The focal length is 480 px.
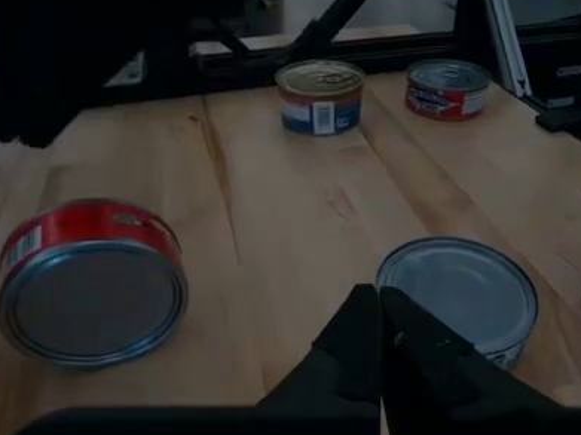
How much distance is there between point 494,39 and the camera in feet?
1.765

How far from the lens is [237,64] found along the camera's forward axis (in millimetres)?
559

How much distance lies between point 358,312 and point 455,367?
0.083 feet

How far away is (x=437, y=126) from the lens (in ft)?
1.517

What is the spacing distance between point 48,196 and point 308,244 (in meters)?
0.213

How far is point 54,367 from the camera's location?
0.863 ft

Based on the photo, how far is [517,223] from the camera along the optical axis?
1.108ft

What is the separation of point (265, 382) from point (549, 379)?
5.76 inches

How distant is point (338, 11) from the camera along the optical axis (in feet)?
1.750

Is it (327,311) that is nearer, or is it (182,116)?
(327,311)

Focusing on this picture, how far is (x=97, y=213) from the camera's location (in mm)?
243

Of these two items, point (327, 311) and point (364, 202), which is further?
point (364, 202)

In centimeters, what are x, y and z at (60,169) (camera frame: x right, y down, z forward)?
(-19.3, -4.0, 43.0)

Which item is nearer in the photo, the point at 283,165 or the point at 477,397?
the point at 477,397

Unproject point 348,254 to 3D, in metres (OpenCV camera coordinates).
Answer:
(0.040, 0.025, 0.321)

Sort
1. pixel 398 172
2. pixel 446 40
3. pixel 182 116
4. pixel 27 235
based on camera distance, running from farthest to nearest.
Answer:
pixel 446 40 → pixel 182 116 → pixel 398 172 → pixel 27 235

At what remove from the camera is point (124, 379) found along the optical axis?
0.254 meters

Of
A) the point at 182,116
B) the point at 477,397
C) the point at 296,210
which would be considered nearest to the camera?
the point at 477,397

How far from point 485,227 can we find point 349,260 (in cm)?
10.5

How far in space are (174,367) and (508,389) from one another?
22.5 cm

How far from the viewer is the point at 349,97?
0.445 meters

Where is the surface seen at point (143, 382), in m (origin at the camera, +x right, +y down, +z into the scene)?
(-0.074, 0.084, 0.252)

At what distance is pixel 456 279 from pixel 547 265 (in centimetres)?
9.3
